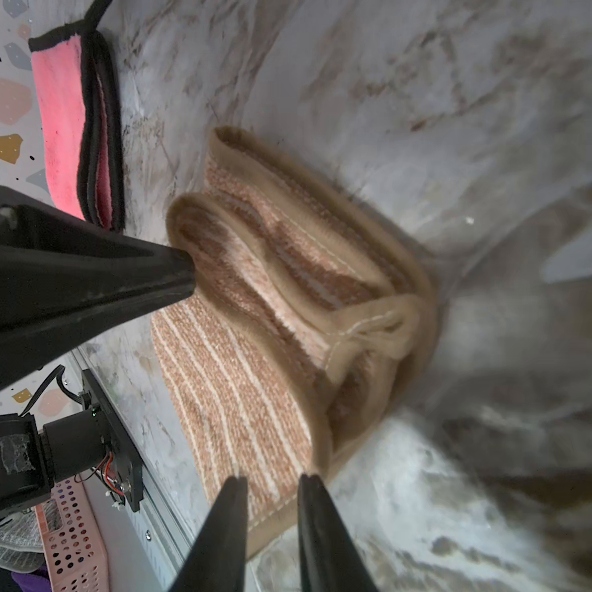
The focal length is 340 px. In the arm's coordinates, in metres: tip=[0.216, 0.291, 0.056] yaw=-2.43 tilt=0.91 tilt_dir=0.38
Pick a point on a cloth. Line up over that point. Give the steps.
Cloth: pixel (302, 334)
Going straight down, the gripper lands at: (332, 457)
Error right in the image ≈ -0.018 m
Error up in the image ≈ 0.034 m
Image right, in the arm's axes = (cos(yaw), sin(yaw)) = (cos(-2.43), sin(-2.43)) = (-0.757, -0.653)
Image up, in the arm's axes = (-sin(yaw), cos(yaw)) = (0.653, -0.757)
Move = error right × image right + error up × image up = -0.018 × (-0.757, -0.653) + 0.034 × (0.653, -0.757) = (0.036, -0.014) m
New position = tip + move = (0.216, 0.291) + (0.036, -0.014) = (0.252, 0.277) m
Distance to move = √(0.036² + (-0.014)²) = 0.039 m
Lined up to begin with (within 0.02 m)? 0.039 ≥ 0.02, so no
